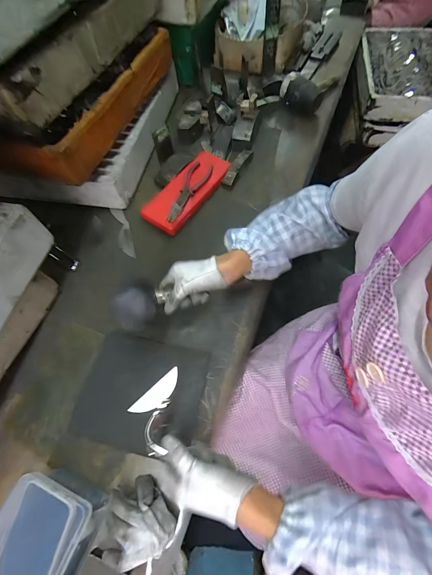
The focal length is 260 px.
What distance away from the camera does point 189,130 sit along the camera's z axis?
0.753m

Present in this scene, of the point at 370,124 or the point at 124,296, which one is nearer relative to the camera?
the point at 124,296

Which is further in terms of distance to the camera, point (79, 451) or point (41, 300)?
point (41, 300)

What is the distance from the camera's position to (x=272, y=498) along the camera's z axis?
0.303 metres

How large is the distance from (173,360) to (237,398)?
0.146 metres

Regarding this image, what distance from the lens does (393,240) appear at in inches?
9.96

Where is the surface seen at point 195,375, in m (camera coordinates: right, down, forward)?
(-0.037, 0.159, 0.474)

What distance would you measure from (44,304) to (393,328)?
0.587 metres

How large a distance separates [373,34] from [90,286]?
1744mm

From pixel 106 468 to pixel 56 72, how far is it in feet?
2.194

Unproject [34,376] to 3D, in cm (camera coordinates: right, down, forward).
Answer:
(-34.1, 16.7, 49.6)

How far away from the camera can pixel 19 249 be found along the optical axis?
42.2cm

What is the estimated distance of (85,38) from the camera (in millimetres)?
473

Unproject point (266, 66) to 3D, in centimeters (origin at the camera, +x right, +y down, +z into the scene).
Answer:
(16.8, -73.3, 87.6)

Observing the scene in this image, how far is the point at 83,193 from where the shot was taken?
64.4 centimetres

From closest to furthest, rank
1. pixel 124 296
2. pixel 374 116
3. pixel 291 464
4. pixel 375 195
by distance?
1. pixel 375 195
2. pixel 124 296
3. pixel 291 464
4. pixel 374 116

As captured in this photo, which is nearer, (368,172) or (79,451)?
(368,172)

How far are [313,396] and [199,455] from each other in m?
0.211

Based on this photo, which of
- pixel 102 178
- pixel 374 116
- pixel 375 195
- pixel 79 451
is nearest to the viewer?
pixel 375 195

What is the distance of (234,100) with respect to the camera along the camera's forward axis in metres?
0.851

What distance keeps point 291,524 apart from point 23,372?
508mm

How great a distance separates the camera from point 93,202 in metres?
0.662

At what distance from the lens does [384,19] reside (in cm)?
131.8
